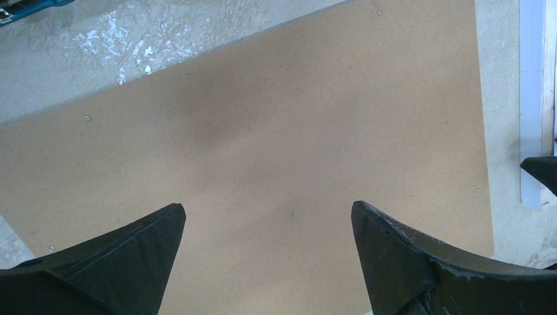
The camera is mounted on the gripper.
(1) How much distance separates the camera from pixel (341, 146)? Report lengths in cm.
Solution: 24.9 cm
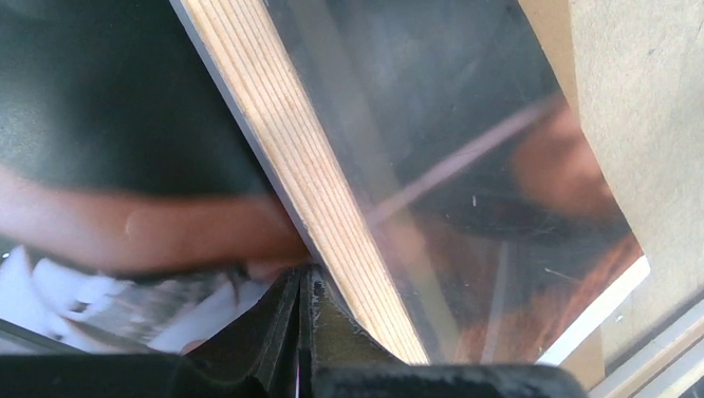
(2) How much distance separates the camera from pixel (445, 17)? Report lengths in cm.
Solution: 14.1 cm
